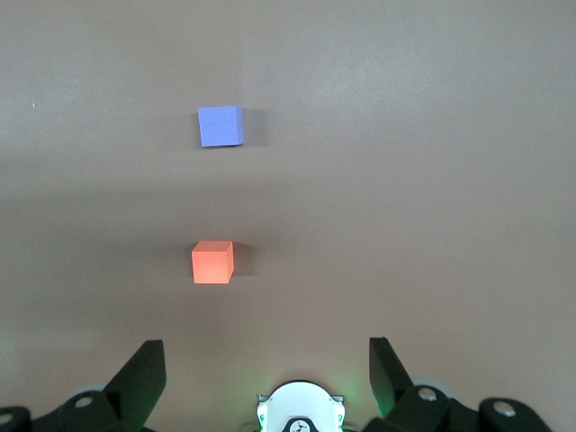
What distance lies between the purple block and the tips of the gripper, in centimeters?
44.6 cm
